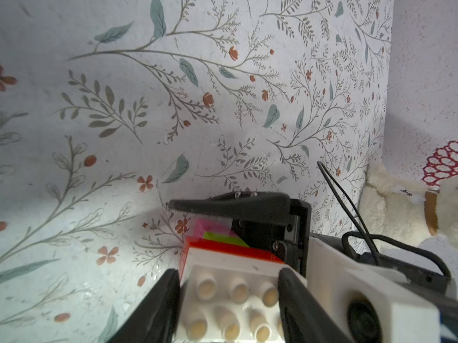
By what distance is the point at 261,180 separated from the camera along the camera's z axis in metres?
0.232

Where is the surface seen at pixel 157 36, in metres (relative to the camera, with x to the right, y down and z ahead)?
(-0.053, -0.095, 0.145)

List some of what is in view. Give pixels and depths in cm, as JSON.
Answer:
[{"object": "cream plush toy", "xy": [388, 217], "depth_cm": 40.7}, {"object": "small white tag", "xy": [403, 190], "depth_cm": 40.3}]

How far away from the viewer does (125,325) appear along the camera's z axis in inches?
2.50

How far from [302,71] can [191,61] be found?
0.168 meters

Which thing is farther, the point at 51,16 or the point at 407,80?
the point at 407,80

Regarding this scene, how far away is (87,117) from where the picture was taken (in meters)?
0.123

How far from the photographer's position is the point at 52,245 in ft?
0.386

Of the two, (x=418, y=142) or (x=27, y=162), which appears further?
(x=418, y=142)

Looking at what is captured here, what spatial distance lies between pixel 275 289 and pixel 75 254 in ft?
0.408

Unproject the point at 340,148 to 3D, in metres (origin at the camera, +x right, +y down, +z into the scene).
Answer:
(0.210, -0.041, 0.356)

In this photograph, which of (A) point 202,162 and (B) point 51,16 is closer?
(B) point 51,16

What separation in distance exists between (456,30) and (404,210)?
39.8 centimetres

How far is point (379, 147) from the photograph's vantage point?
0.502 metres

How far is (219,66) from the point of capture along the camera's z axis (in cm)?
18.1

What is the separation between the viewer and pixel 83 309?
131 millimetres

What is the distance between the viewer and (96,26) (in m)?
0.122

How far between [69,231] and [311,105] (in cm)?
30.0
